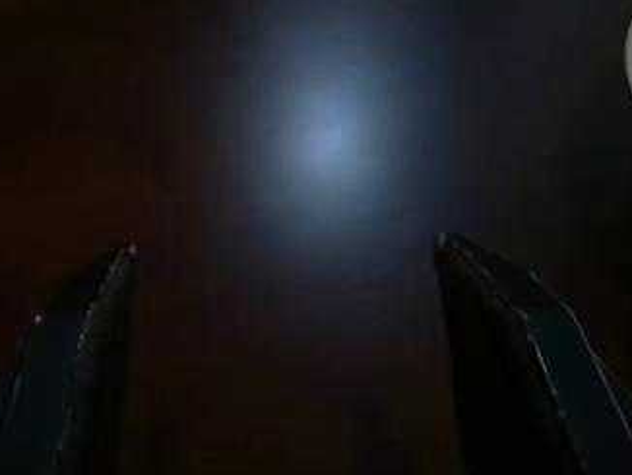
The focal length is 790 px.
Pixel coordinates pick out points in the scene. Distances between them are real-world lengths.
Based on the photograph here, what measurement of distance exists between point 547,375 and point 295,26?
248mm

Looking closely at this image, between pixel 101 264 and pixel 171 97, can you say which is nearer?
pixel 101 264

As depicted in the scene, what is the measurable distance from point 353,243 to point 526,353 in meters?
0.148

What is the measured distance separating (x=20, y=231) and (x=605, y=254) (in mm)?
170

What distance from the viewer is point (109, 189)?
9.83 inches

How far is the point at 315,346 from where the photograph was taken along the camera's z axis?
208 millimetres

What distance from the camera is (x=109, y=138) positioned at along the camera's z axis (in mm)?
267

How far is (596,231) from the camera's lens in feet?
0.763

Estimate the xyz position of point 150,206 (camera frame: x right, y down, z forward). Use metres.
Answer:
(-0.052, -0.010, 0.245)

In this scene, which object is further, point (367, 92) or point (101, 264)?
point (367, 92)

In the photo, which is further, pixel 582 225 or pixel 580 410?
pixel 582 225

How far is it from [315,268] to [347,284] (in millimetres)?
11

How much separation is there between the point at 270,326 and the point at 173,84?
0.116 metres

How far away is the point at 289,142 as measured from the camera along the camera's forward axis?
263 millimetres

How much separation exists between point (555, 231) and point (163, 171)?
0.394 ft

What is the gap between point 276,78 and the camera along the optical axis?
28.6cm

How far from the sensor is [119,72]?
29.3 cm

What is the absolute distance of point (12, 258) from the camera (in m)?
0.230

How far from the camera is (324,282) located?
0.730 ft

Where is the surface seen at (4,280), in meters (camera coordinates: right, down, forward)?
(-0.091, 0.013, 0.225)

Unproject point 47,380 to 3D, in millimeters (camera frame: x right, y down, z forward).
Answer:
(-27, 14, 77)
